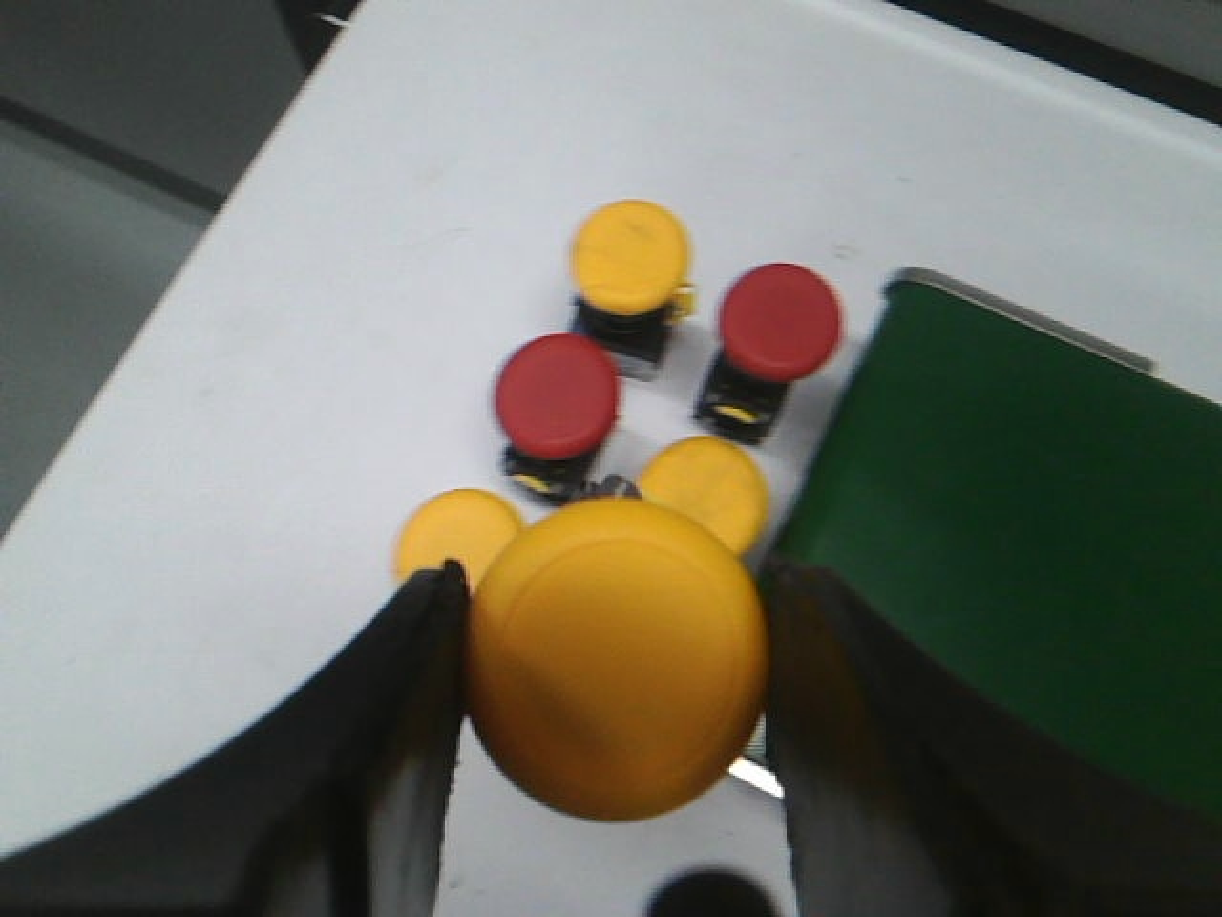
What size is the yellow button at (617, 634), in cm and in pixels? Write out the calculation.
True size ≈ 3.8 cm
Edge pixels: (617, 499), (617, 818)
Size in the image = 818 − 499 = 319 px
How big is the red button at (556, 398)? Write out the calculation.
True size ≈ 3.8 cm
Edge pixels: (556, 335), (556, 459)
Size in the image = 459 − 335 = 124 px
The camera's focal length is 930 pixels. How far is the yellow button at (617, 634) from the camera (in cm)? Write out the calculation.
Distance from the camera = focal length × true size / size in the image = 930 × 3.8 / 319 = 11.1 cm
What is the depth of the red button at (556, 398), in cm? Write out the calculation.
Distance from the camera = focal length × true size / size in the image = 930 × 3.8 / 124 = 28.5 cm
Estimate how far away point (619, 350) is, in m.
0.331
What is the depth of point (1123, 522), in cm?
27.2
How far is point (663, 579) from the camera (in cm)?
11.6
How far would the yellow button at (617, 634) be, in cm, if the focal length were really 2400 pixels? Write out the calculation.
Distance from the camera = focal length × true size / size in the image = 2400 × 3.8 / 319 = 28.6 cm
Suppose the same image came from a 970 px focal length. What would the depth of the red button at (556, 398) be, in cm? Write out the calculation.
Distance from the camera = focal length × true size / size in the image = 970 × 3.8 / 124 = 29.7 cm
